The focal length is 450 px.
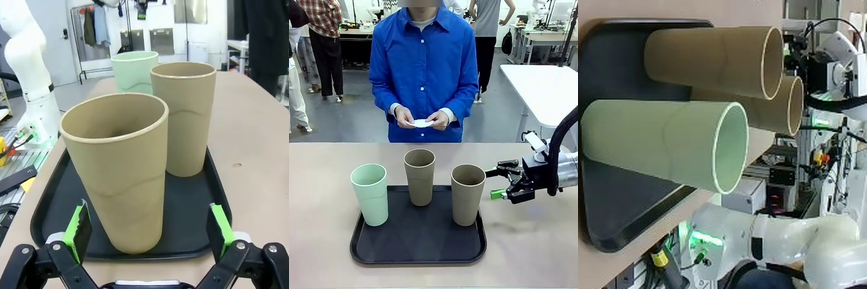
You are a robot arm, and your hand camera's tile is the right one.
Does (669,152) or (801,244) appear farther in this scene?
(801,244)

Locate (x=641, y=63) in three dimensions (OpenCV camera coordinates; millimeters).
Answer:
(-101, -98, 540)

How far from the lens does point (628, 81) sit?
0.522 meters

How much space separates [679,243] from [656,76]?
19.95 inches

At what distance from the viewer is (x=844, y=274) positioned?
89.4 cm

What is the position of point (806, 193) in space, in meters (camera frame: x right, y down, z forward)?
(0.555, 0.330, 2.958)

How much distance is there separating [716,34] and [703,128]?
0.158 meters

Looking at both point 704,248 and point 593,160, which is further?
point 704,248

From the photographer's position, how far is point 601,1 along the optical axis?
45.5 centimetres

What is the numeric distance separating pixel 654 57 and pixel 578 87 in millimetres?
128

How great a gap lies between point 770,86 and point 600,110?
20.9 cm

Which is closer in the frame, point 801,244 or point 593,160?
point 593,160

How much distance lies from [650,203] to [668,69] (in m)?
0.193

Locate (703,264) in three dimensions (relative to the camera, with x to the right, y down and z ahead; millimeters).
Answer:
(-50, 288, 1060)

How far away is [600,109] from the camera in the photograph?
447 millimetres

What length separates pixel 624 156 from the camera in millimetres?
430

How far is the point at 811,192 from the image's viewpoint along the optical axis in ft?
9.186

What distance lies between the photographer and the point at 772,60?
54.2cm

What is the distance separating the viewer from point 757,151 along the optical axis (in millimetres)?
1028

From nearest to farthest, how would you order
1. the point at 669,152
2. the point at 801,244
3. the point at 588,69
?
the point at 669,152 < the point at 588,69 < the point at 801,244

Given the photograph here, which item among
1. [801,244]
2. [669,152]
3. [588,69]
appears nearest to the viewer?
[669,152]

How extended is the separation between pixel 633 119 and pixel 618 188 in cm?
14.3

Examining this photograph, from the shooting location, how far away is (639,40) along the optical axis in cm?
52.8
